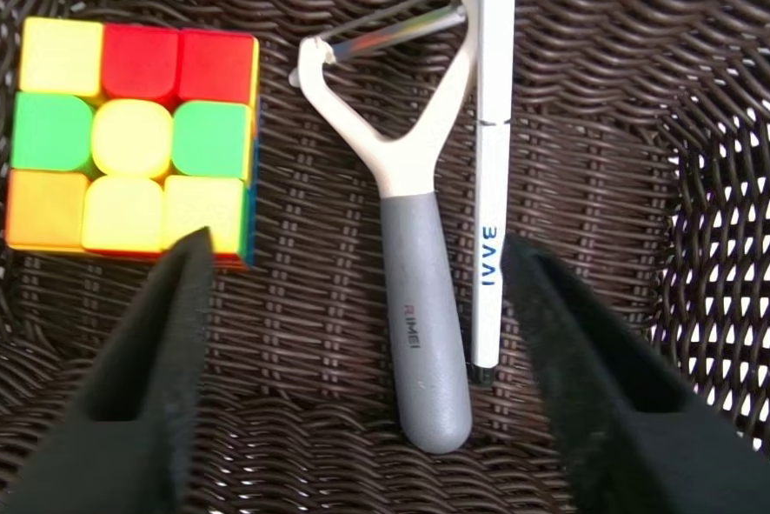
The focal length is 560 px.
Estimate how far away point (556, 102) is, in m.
0.203
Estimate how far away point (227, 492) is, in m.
0.147
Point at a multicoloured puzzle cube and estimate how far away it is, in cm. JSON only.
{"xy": [130, 138], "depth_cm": 13.4}
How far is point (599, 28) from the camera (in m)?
0.170
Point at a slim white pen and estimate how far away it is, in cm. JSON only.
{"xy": [492, 170], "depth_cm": 16.6}
